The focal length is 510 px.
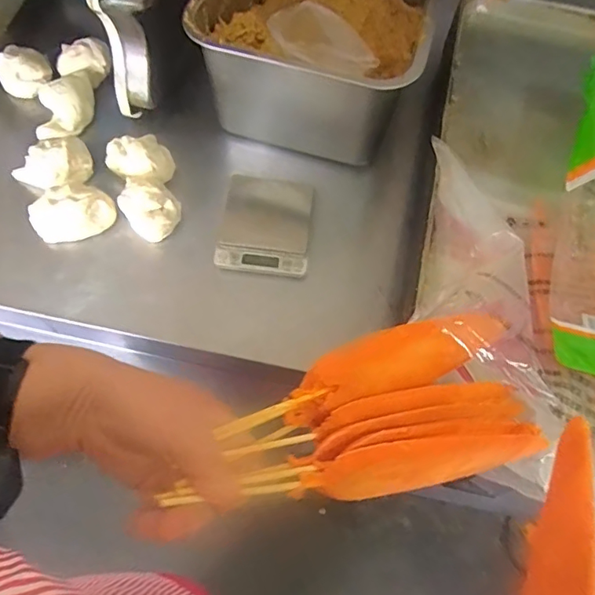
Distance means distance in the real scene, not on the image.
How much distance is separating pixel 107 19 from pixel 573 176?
512mm

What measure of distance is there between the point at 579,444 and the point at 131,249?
0.481 meters

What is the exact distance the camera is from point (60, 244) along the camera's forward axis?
1.937 ft

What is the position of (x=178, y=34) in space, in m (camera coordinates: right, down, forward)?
(-0.157, -0.346, 0.676)

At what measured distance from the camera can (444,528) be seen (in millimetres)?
1125

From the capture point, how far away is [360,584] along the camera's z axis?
111.9 cm

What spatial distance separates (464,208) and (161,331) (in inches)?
13.65

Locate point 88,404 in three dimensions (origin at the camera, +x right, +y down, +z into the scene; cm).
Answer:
(-12.3, 6.3, 30.2)

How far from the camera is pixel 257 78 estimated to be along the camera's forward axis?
1.988 feet

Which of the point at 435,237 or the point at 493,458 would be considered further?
the point at 435,237

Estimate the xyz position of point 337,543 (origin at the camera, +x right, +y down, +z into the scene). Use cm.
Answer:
(9.2, 56.0, 117.0)

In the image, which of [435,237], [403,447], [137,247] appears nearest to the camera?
[403,447]

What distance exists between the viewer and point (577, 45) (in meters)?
0.723

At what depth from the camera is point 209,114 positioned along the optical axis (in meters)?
0.693

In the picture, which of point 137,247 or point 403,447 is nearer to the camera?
point 403,447

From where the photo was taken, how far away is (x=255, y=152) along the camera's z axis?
2.156ft

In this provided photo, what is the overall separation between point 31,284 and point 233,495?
401 mm

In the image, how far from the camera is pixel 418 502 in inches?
50.50

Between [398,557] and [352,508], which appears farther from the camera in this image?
[352,508]

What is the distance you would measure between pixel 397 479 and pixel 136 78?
53.7 centimetres

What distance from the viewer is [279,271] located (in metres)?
0.579

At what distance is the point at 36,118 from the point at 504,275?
0.611 meters

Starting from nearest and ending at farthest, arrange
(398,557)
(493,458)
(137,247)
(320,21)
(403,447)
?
1. (403,447)
2. (493,458)
3. (320,21)
4. (137,247)
5. (398,557)
